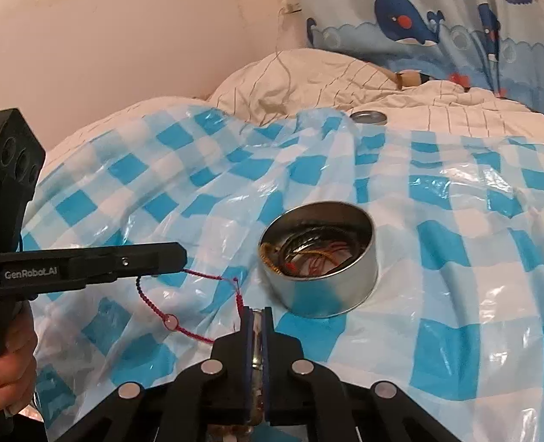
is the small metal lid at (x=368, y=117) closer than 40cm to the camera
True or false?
False.
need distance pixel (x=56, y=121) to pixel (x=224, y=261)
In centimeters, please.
72.3cm.
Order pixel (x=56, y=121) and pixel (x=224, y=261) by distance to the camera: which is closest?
Pixel (x=224, y=261).
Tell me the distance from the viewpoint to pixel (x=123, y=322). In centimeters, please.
21.1cm.
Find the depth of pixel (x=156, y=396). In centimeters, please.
6.2cm.
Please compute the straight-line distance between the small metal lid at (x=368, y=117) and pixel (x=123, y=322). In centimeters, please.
68.2cm.
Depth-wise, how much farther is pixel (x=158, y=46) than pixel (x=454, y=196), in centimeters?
47.7cm.
